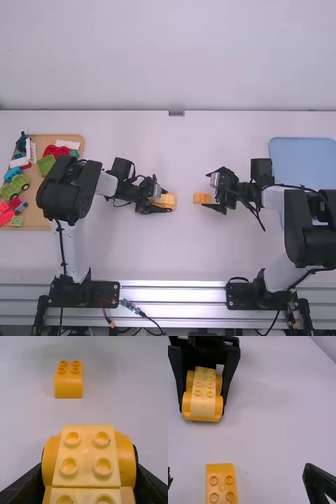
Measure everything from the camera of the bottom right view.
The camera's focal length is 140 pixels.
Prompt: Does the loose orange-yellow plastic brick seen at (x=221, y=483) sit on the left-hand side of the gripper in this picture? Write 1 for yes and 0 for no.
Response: 1

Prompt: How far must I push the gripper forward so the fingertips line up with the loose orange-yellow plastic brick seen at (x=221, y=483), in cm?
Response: 3.0 cm

